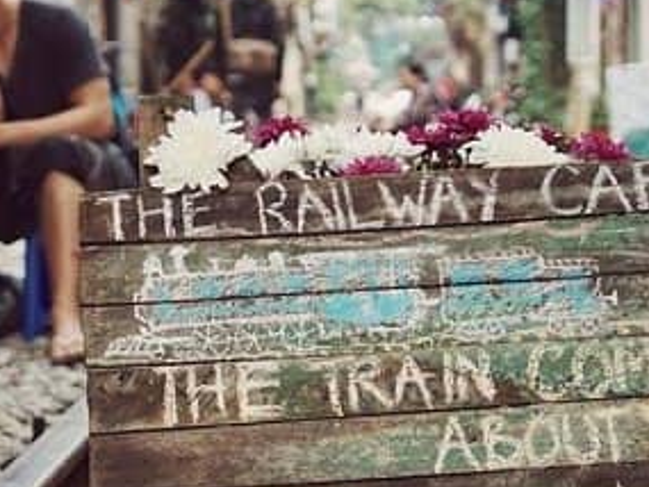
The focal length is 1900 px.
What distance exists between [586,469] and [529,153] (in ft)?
1.35

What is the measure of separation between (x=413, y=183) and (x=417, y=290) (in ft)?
0.37

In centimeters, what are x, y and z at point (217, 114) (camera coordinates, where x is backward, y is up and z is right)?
(-210, 14, -12)

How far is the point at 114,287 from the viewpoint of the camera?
78.6 inches

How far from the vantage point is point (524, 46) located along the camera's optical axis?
26.4m

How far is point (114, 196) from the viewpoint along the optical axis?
79.6 inches

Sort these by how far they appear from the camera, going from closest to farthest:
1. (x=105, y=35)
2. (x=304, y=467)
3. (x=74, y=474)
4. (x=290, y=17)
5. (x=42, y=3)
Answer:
(x=304, y=467)
(x=74, y=474)
(x=42, y=3)
(x=105, y=35)
(x=290, y=17)

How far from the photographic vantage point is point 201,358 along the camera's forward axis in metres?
1.99

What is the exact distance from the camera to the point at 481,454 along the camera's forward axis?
2006 millimetres

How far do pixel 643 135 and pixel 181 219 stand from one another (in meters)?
10.7

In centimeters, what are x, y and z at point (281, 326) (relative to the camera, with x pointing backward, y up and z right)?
(-201, -9, -5)

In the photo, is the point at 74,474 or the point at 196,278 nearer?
the point at 196,278

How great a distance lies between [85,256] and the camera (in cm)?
201

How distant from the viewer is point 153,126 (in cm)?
224

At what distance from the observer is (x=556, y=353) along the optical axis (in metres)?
2.03

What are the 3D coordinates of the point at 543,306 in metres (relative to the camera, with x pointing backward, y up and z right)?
(-2.03, -0.07, 0.23)

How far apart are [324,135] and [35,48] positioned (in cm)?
420

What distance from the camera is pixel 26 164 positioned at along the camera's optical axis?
20.7 feet

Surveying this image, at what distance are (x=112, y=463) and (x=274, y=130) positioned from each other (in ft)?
1.99

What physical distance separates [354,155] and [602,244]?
386 mm

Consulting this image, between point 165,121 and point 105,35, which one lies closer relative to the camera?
point 165,121

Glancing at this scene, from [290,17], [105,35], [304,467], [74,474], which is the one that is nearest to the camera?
[304,467]
